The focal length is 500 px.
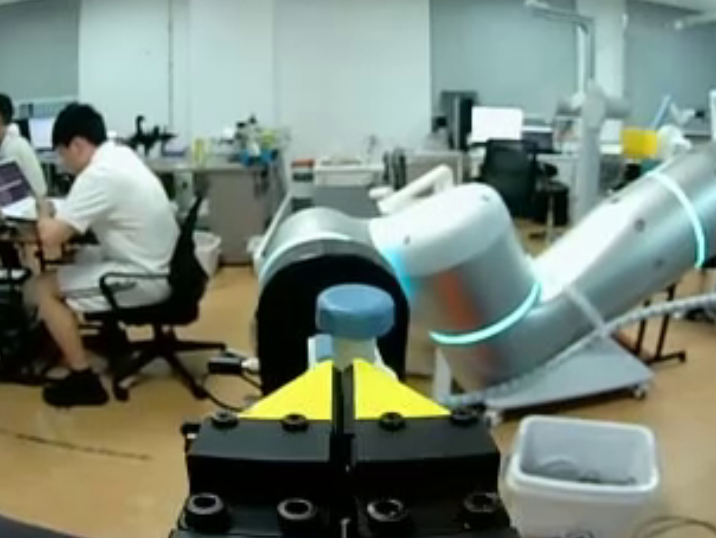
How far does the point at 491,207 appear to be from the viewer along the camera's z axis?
1.224ft

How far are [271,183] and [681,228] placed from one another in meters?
3.59

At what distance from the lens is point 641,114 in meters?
5.07

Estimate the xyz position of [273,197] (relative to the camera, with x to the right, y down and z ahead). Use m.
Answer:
(-0.651, -0.544, 3.842)

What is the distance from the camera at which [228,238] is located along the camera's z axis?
11.941 feet

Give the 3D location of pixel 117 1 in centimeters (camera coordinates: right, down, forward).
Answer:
(-251.0, -268.1, 422.5)

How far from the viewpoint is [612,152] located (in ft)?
14.16

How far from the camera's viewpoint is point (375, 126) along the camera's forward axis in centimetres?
489.4

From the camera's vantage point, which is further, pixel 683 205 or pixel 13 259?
pixel 13 259

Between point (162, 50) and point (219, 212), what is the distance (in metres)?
2.19

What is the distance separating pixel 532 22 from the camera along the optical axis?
471.0 cm

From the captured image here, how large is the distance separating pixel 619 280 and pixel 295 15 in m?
4.83

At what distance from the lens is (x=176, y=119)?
4688mm

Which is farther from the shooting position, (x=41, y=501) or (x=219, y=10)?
(x=219, y=10)

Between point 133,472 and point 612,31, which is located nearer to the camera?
point 133,472

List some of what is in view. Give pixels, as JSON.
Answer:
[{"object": "pipette", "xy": [356, 309]}]

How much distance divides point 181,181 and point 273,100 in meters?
1.36

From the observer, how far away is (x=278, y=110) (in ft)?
15.45
